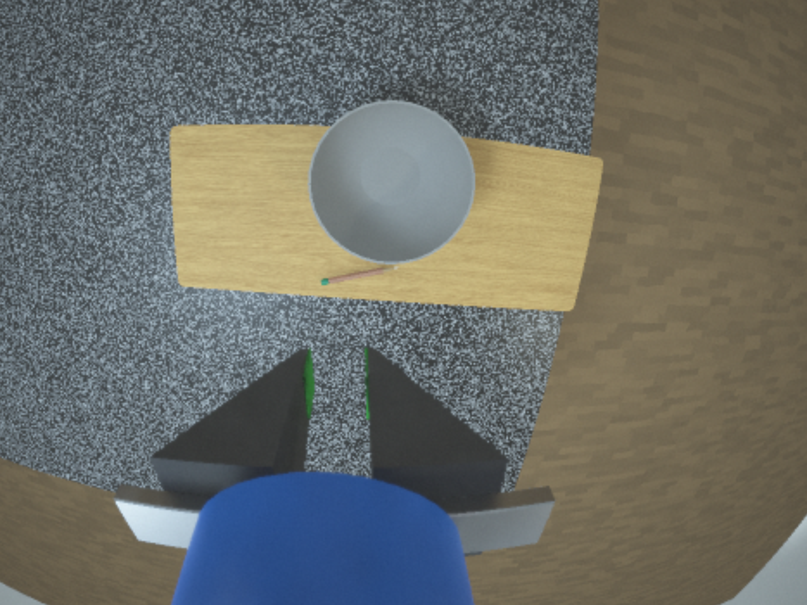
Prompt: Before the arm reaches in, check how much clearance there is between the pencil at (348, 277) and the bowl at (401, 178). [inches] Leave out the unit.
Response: 2.0

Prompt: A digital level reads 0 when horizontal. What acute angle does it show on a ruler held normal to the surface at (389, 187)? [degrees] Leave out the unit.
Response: 90

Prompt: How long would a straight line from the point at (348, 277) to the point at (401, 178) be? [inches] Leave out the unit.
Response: 6.0

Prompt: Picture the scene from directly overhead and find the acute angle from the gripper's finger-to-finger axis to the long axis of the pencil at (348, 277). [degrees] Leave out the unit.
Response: 12

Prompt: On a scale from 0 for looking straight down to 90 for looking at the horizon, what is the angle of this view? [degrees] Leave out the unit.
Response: 25

